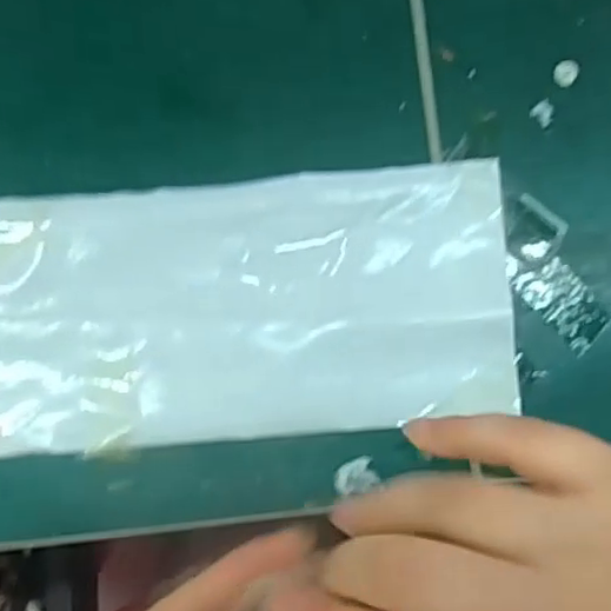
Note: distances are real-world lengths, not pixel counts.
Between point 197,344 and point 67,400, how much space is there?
5.5 cm

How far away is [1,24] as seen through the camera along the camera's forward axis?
325mm

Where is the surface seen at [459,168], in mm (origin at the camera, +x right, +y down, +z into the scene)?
(61, -51, 292)

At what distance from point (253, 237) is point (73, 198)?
0.239ft

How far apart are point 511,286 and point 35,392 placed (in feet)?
0.613

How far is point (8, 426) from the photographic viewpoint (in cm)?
29.4

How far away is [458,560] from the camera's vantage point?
171 millimetres

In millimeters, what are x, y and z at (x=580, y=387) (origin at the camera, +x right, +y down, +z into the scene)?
(106, 32, 273)

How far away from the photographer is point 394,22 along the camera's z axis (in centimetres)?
30.7

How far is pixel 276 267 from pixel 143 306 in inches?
2.08

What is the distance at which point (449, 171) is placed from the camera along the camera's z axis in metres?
0.292

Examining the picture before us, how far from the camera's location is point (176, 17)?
31.6 centimetres

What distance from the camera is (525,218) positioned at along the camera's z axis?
286mm

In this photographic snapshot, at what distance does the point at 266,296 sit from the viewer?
0.292 m

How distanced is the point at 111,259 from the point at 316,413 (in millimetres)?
98

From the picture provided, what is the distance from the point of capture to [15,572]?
48.8 centimetres

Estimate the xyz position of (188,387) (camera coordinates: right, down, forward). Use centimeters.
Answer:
(-4.3, 3.3, 28.9)

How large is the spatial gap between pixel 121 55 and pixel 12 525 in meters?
0.188
